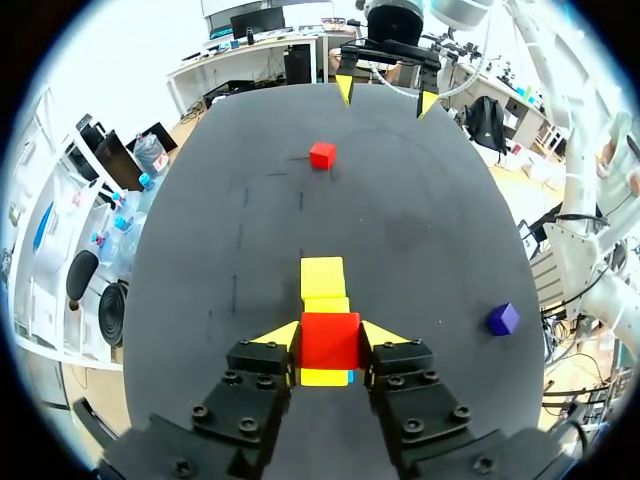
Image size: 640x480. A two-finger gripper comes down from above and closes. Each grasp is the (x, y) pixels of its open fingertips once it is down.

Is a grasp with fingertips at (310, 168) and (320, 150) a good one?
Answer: Yes

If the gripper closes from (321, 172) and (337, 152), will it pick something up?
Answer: Yes

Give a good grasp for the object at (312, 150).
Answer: [[307, 156], [338, 164]]

